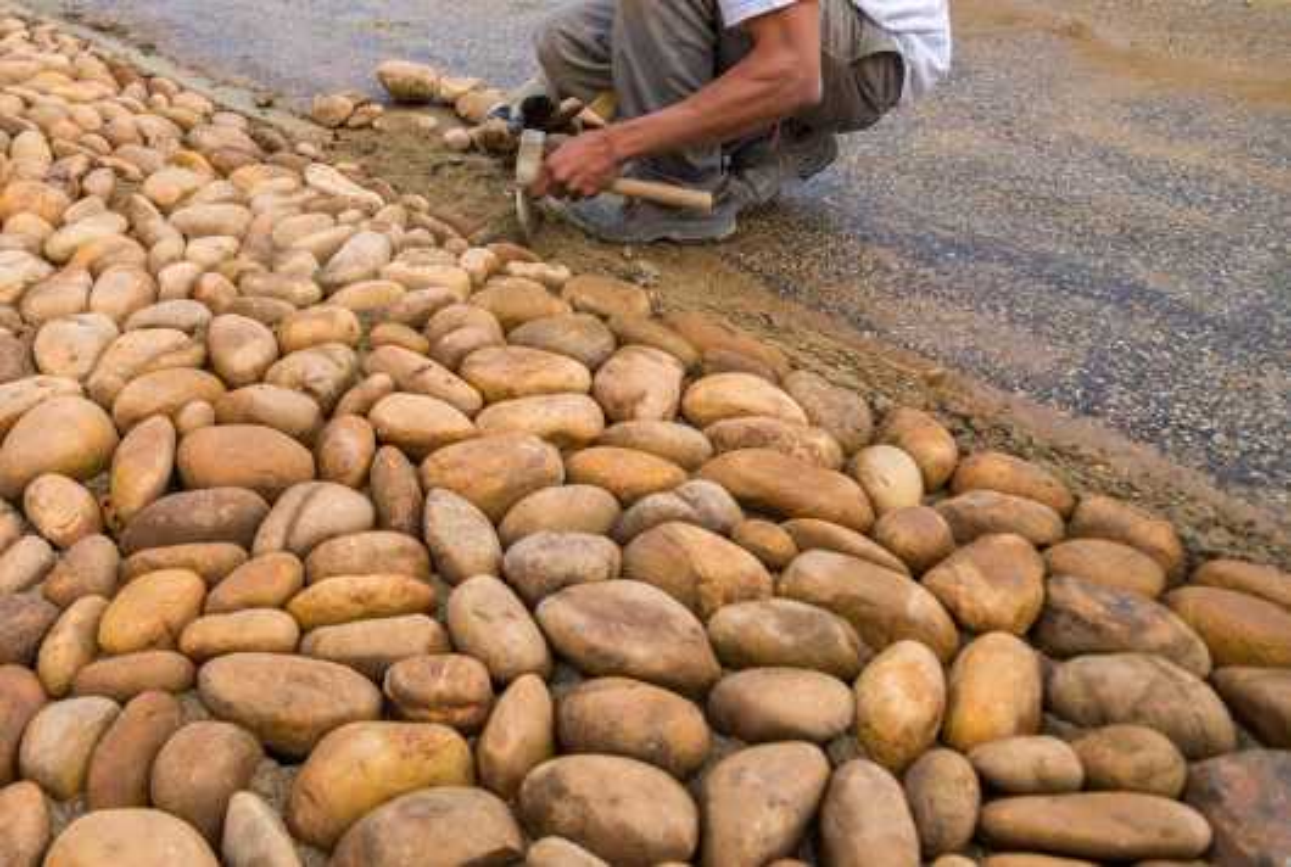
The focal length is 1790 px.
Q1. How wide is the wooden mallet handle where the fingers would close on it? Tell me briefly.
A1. Around 0.03 m, I'd say.

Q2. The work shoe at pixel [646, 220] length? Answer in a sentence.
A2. It's about 0.26 m long.

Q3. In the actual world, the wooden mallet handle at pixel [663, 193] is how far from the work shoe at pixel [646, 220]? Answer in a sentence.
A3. My estimate is 0.09 m.

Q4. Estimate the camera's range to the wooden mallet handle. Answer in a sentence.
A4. It's about 2.44 m away.

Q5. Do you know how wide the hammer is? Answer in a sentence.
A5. My estimate is 0.15 m.

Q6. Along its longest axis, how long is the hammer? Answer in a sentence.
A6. I make the hammer about 0.27 m.

